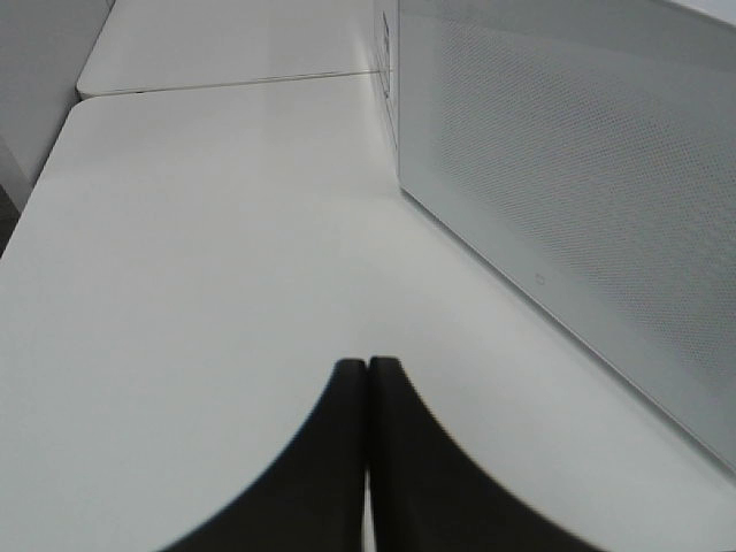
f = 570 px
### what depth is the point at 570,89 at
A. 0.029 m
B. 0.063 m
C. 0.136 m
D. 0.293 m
D

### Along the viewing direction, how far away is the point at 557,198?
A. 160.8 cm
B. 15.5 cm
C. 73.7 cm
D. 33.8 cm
D

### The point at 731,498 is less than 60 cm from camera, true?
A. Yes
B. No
A

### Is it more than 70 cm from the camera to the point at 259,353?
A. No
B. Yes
A

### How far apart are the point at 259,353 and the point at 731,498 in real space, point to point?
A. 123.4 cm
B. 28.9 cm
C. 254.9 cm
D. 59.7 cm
B

